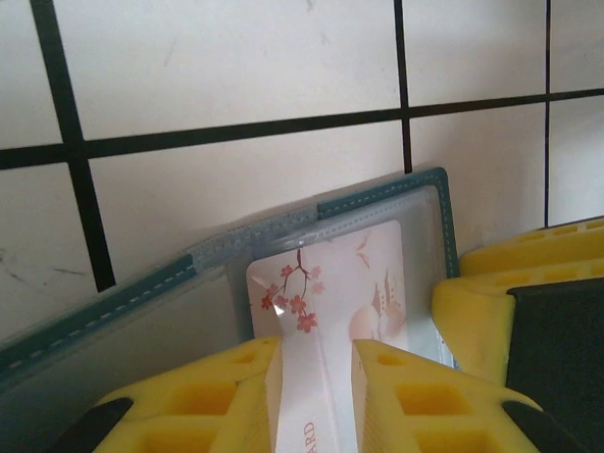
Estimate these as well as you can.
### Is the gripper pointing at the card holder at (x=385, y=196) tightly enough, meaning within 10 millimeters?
No

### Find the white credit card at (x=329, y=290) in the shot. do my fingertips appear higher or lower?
The fingertips are lower in the shot.

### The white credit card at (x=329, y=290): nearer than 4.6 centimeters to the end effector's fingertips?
Yes

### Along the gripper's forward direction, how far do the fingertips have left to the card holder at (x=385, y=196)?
Something like 54 millimeters.

